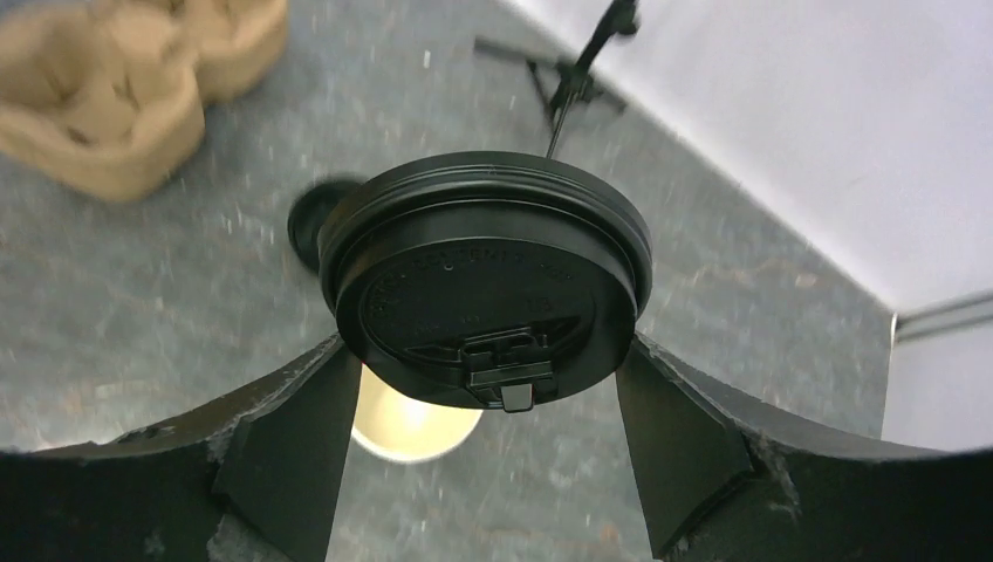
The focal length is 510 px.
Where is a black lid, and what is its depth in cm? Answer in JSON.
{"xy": [484, 245], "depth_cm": 10.5}
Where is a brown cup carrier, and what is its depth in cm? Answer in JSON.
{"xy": [115, 64], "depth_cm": 34.1}
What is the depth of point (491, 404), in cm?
15.7
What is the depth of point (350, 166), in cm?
44.3
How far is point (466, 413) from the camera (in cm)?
28.7
